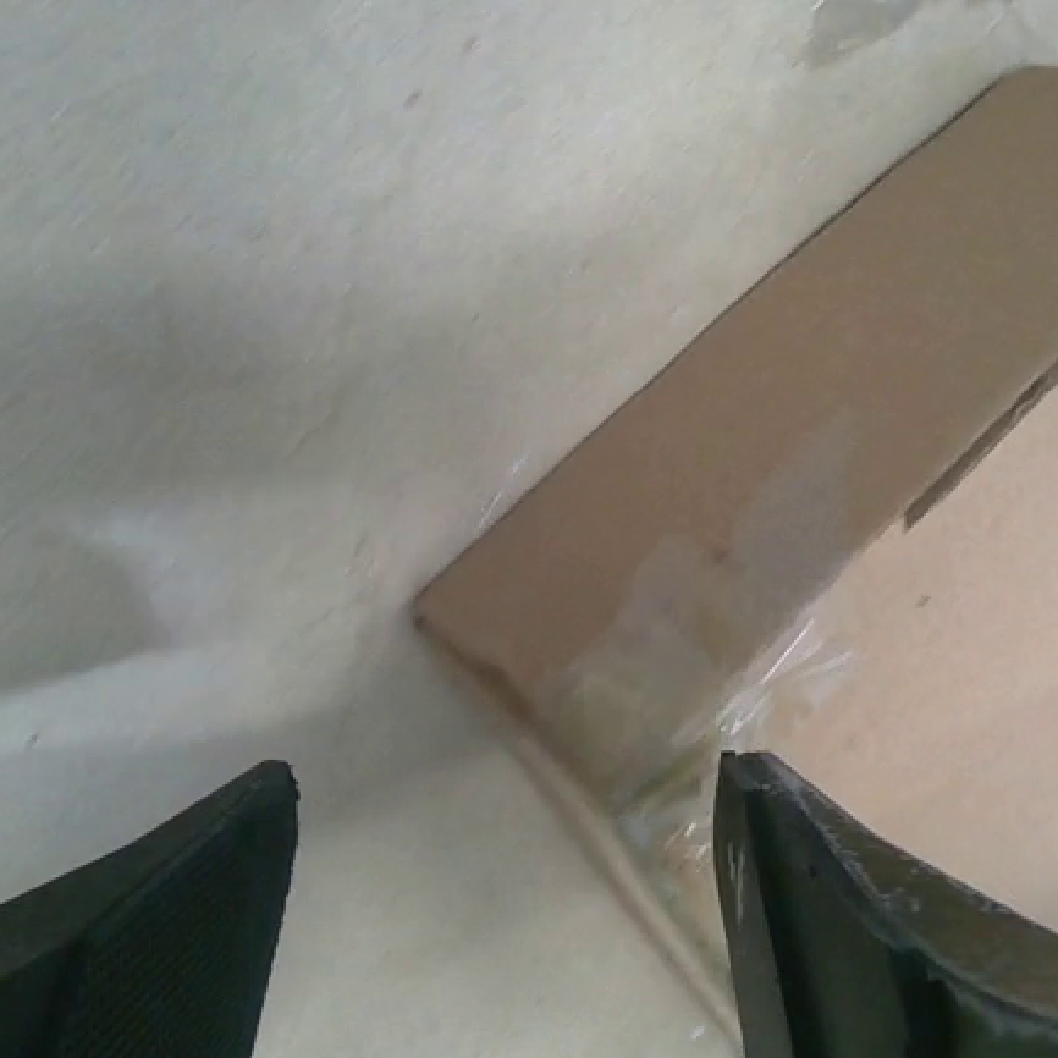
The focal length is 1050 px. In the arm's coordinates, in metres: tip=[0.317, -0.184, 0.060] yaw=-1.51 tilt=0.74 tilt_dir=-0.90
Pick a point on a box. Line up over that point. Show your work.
Box: pixel (885, 555)
Spot straight below the gripper: (355, 633)
Offset right in the image ≈ 0.059 m
Offset up in the image ≈ 0.022 m
Image right, in the arm's axes = (cos(yaw), sin(yaw)) = (cos(-1.51), sin(-1.51)) = (0.061, -0.998)
Image up, in the arm's axes = (-sin(yaw), cos(yaw)) = (0.998, 0.061)
Move = offset right * image right + offset up * image up = 0.059 * (0.061, -0.998) + 0.022 * (0.998, 0.061) = (0.026, -0.058) m
Target = tip + move = (0.317, -0.184) + (0.026, -0.058) = (0.343, -0.242) m
Length of the move = sqrt(0.026^2 + (-0.058)^2) = 0.064 m
Already lined up (within 0.02 m)? 0.064 >= 0.02, so no
